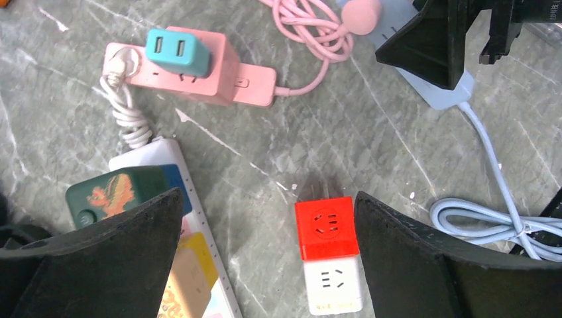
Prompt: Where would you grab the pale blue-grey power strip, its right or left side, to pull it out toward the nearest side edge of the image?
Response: right

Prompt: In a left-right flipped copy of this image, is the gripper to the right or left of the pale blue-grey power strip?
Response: right

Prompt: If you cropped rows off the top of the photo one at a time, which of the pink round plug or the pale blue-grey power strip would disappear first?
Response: the pink round plug

